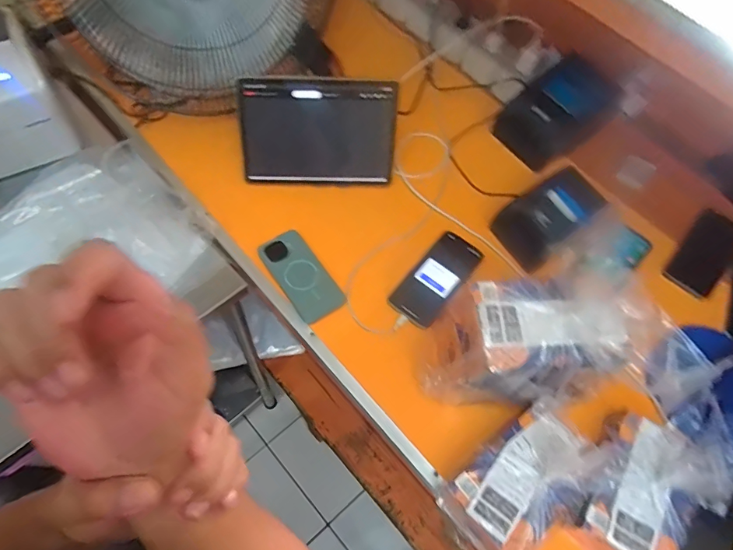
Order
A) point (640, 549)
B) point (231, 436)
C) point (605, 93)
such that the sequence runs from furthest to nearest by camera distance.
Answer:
point (605, 93), point (640, 549), point (231, 436)

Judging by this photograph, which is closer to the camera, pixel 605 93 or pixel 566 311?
pixel 566 311

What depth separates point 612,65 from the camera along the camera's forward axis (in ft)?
2.638

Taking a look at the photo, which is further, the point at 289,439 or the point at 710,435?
the point at 289,439

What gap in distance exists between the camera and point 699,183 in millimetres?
818

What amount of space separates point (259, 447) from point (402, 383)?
0.829 meters

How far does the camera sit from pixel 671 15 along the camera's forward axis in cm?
53.4

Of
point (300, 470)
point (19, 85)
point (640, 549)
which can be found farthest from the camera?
point (300, 470)

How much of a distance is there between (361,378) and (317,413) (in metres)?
0.571

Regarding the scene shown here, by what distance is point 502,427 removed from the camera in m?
0.594

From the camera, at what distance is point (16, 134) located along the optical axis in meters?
0.712

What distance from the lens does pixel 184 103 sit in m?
0.829

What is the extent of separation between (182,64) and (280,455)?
1049 millimetres

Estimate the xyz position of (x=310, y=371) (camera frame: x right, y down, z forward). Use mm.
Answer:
(-158, 269, 1202)

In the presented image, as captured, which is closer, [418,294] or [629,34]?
[629,34]

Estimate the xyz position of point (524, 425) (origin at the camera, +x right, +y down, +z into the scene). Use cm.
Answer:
(20.1, 19.7, 57.5)

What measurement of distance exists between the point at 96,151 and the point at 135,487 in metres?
0.712

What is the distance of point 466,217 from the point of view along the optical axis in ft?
2.830

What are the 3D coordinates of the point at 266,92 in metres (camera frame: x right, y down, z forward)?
(-0.158, -0.280, 0.715)

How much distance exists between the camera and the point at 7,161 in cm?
73.4

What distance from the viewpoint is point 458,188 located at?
2.827 feet

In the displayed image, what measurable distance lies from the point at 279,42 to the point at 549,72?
19.10 inches

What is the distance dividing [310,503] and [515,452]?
2.967 feet
